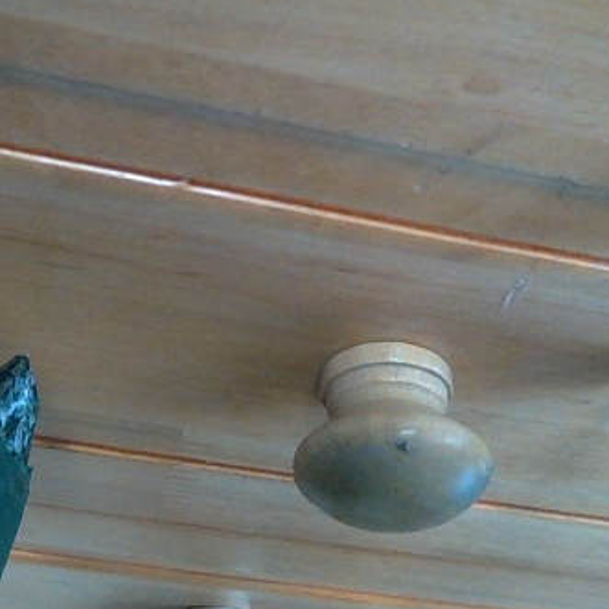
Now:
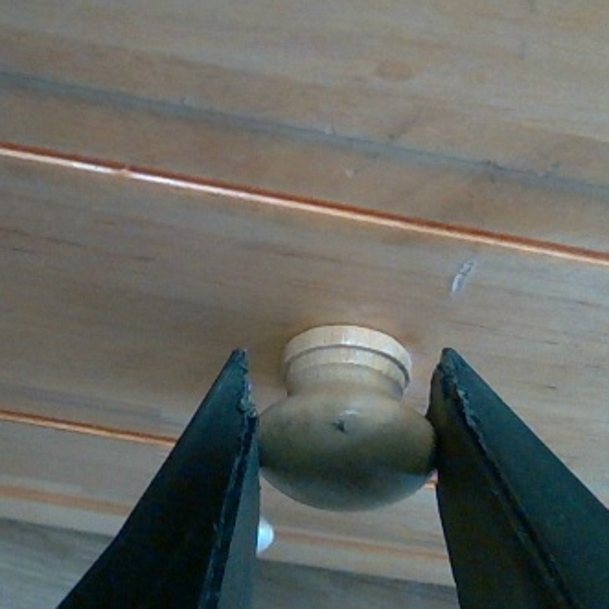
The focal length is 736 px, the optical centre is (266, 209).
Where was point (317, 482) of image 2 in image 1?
moved
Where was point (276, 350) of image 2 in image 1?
moved
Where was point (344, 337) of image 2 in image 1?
moved
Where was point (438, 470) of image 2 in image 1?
on the gripper
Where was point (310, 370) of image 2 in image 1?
moved
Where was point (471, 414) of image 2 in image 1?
on the gripper
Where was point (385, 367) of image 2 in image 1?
moved
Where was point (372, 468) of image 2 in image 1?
moved
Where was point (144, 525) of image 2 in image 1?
on the gripper
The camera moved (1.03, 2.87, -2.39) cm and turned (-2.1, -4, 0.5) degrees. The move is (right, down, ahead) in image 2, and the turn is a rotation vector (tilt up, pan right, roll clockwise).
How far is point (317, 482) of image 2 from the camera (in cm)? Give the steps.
Match in image 1: it moved, so can't triangulate
Depth by eye ≈ 9.0 cm
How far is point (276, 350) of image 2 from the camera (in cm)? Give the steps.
Match in image 1: it moved, so can't triangulate
Depth by eye ≈ 10.6 cm
